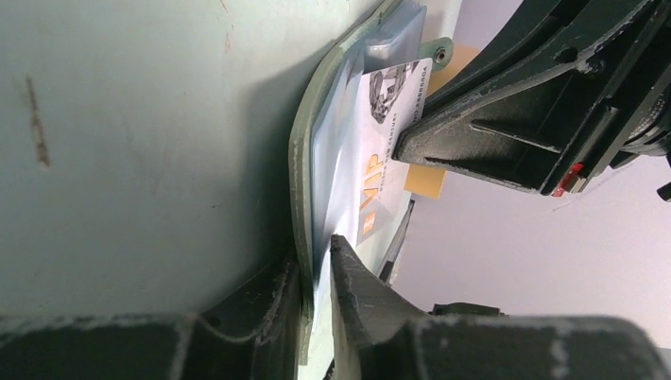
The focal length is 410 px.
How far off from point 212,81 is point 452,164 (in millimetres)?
139

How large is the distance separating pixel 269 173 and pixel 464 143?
111 millimetres

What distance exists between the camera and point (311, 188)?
0.381 feet

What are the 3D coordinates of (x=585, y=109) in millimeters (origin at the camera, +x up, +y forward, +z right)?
(37, 188, 113)

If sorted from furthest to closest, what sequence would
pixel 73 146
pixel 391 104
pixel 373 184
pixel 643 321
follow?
pixel 643 321, pixel 373 184, pixel 391 104, pixel 73 146

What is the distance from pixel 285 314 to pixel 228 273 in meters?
0.029

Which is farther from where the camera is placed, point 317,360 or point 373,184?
point 317,360

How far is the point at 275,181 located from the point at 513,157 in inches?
5.49

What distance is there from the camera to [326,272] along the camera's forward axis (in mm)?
147

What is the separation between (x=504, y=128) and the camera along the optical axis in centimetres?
19.1

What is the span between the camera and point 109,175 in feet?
0.192

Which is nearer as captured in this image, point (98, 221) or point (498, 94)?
point (98, 221)

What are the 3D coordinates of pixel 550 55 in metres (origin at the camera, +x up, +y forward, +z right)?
(0.058, 0.179, 0.093)

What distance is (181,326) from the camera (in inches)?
1.30

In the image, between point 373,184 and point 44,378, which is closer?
point 44,378

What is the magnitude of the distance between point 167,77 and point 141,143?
12mm

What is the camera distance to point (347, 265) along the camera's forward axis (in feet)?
0.359

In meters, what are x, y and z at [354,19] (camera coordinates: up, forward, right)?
(0.062, 0.148, 0.007)

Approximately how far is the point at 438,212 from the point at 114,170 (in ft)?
2.406

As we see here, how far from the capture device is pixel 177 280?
0.084m

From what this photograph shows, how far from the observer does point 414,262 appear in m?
0.806

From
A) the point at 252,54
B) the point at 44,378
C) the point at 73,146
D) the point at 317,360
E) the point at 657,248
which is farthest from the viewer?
the point at 657,248

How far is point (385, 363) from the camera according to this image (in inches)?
1.78
